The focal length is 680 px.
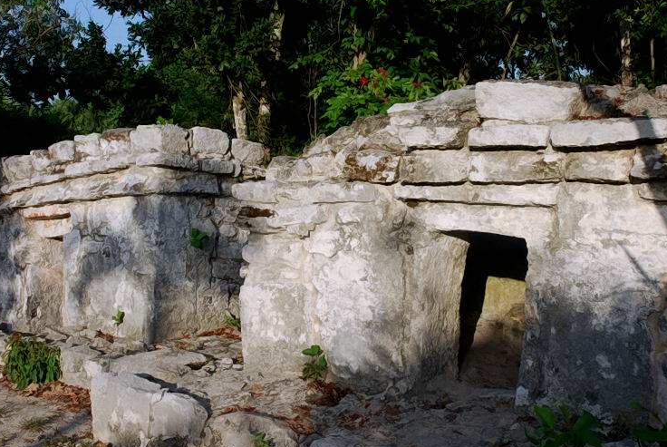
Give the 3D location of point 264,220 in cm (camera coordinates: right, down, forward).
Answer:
(-41, -2, 411)

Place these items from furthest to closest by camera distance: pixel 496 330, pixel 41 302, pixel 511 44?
pixel 511 44, pixel 41 302, pixel 496 330

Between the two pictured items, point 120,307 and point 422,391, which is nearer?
point 422,391

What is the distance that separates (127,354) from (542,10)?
7291 mm

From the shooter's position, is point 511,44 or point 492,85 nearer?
point 492,85

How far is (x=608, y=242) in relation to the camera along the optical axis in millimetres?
2932

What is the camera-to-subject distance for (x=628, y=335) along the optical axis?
2.88 m

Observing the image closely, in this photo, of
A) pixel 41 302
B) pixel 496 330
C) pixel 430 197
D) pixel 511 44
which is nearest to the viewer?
pixel 430 197

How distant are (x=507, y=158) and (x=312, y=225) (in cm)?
120

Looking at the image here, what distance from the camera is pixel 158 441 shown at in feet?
12.0

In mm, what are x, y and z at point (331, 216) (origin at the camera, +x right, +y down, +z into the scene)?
(-11, -42, 3802)

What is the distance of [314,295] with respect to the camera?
388cm

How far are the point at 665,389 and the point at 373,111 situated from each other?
485cm

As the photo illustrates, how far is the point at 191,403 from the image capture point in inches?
143

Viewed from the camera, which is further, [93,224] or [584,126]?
[93,224]

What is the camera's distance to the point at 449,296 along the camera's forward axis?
3.74 metres

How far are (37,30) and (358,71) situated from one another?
27.0 feet

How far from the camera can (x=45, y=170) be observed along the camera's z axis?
6.61 m

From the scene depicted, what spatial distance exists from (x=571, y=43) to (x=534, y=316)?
7.79 metres

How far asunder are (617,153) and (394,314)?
1366mm

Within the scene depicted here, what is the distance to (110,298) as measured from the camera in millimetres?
5597

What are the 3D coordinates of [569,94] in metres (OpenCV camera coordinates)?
(1.09, -0.59, 3.10)

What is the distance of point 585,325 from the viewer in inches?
118
